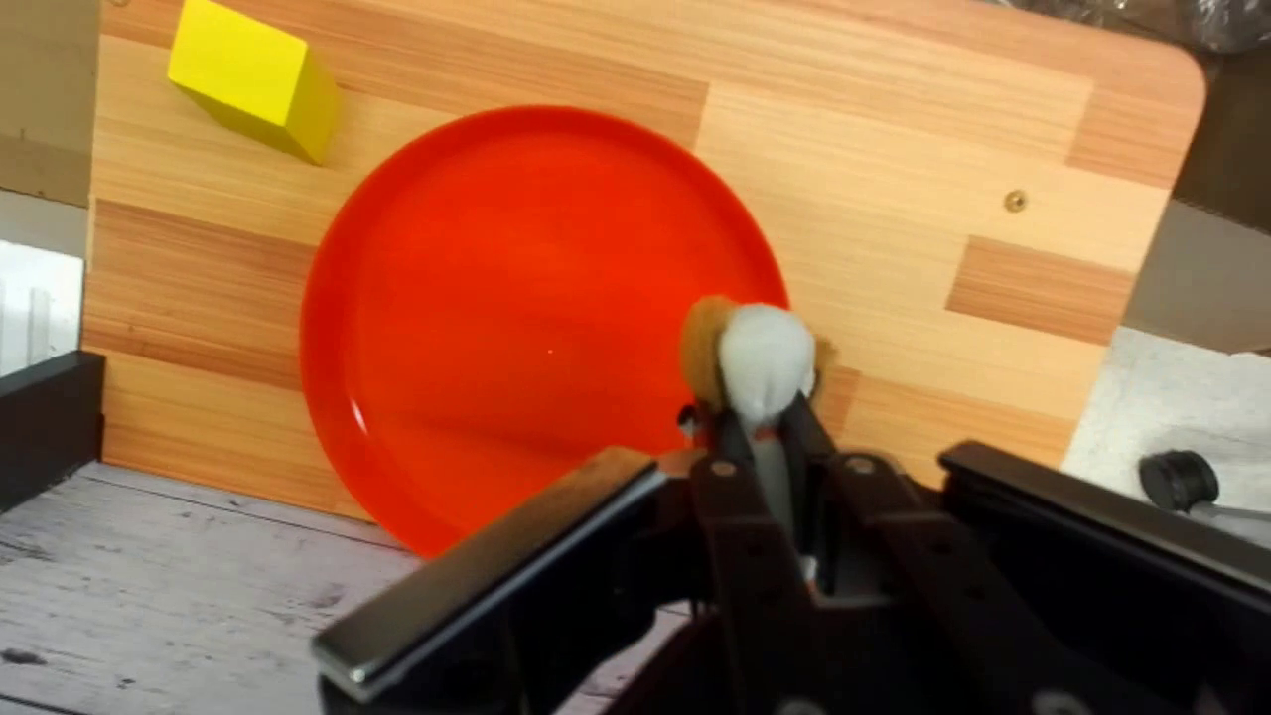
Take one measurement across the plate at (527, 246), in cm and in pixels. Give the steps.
Physical span: about 18.1 cm
Opposite edges: (305, 399), (741, 205)
Span in pixels = sqrt((741 - 305)^2 + (399 - 205)^2) = 477 px
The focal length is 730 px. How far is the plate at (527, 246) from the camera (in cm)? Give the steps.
Distance from the camera = focal length * physical span / span in pixels = 730 * 18.1 / 477 = 27.7 cm
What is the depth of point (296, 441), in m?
0.308
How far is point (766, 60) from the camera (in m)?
0.269
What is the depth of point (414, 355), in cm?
29.3
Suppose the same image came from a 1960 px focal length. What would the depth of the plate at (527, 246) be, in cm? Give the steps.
Distance from the camera = focal length * physical span / span in pixels = 1960 * 18.1 / 477 = 74.4 cm
